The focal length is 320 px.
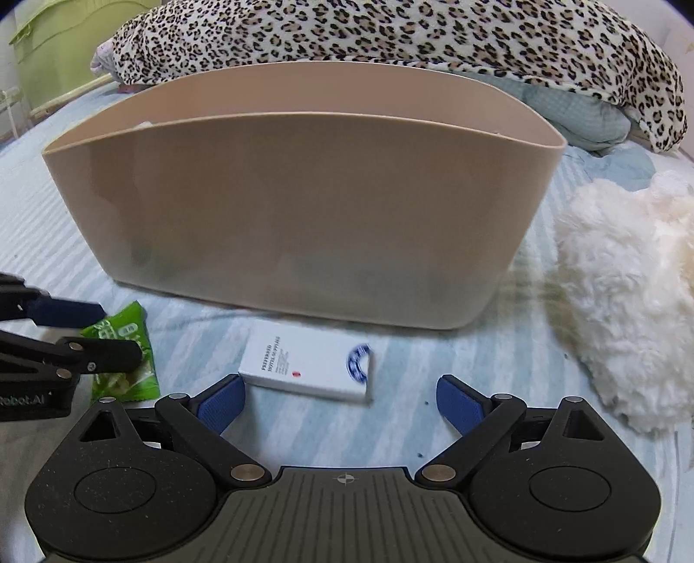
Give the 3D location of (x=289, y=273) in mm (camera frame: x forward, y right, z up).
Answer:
(148, -26, 14)

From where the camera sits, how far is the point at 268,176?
10.7cm

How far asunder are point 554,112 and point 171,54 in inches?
34.34

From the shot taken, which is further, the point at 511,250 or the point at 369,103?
the point at 369,103

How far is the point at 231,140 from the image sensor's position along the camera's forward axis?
0.096 meters

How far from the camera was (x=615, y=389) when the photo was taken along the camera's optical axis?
0.130m

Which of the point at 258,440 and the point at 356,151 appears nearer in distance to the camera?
the point at 356,151

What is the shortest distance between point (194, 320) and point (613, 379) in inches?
9.54

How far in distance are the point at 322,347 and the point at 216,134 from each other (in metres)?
0.105

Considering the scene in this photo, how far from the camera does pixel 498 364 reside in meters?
0.165

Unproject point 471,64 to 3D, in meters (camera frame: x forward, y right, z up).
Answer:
(0.422, 0.219, 0.420)

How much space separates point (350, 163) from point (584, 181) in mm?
454

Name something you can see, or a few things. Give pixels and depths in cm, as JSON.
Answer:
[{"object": "small white cardboard box", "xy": [310, 364], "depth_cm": 14.7}, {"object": "beige plastic tub", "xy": [299, 208], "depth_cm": 11.7}]

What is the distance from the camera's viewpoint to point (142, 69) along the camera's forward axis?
556mm

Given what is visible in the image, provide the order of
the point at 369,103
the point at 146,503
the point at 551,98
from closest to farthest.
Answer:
the point at 146,503
the point at 369,103
the point at 551,98

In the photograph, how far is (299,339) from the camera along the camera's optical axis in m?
0.156

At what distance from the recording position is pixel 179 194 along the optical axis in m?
0.117

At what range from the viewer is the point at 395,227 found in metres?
0.119
